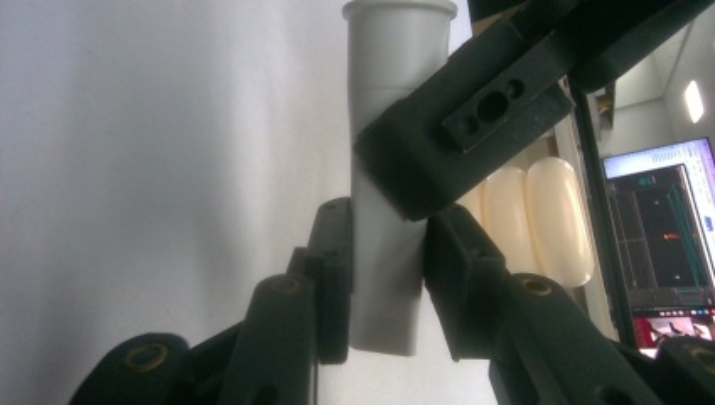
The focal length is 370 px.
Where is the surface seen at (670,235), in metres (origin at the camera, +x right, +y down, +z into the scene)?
(1.349, 0.143, 1.565)

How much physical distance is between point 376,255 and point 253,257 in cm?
6.6

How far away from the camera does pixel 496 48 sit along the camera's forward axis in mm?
60

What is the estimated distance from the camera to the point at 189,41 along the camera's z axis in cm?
13.0

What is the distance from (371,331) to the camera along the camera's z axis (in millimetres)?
95

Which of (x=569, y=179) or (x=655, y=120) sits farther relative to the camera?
(x=655, y=120)

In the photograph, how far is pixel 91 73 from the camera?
102 mm

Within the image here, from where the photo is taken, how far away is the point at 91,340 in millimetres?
92

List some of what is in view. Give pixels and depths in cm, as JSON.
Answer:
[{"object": "lit monitor", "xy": [666, 228], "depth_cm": 157.0}]

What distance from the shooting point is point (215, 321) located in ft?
0.399

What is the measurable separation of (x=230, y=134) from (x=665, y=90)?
11.370 feet

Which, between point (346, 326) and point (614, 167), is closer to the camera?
point (346, 326)

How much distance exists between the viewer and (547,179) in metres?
0.255

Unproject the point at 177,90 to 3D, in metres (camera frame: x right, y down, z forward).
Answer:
(-0.061, -0.038, 0.123)

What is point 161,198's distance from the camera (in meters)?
0.113

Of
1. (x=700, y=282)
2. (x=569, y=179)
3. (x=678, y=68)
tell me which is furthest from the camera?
(x=678, y=68)

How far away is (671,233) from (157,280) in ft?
6.665

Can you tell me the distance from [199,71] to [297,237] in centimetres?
7.5
